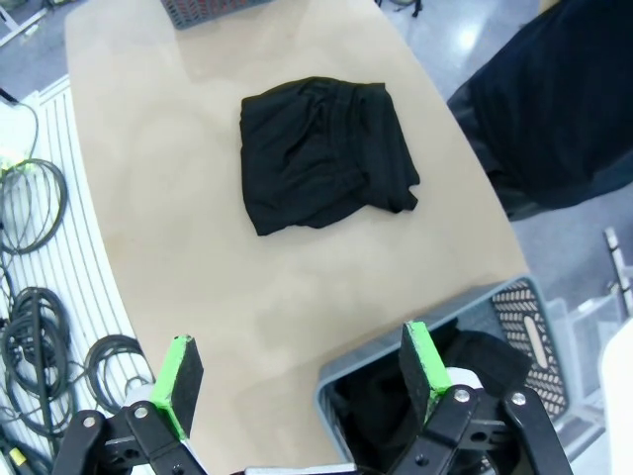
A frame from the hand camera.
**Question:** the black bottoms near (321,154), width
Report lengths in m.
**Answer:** 0.242 m.

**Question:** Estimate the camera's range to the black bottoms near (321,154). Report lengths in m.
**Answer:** 0.482 m.

